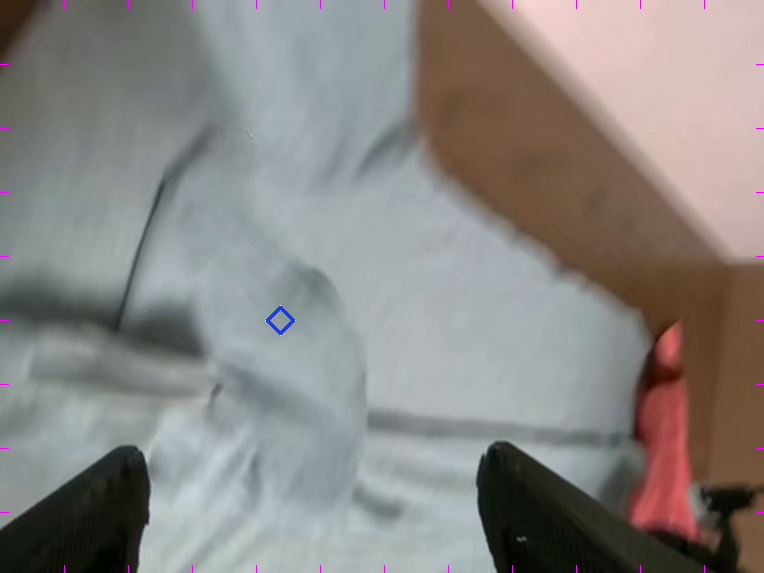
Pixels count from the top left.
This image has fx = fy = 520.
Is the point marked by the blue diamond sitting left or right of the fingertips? left
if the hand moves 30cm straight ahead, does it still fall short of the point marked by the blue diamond No
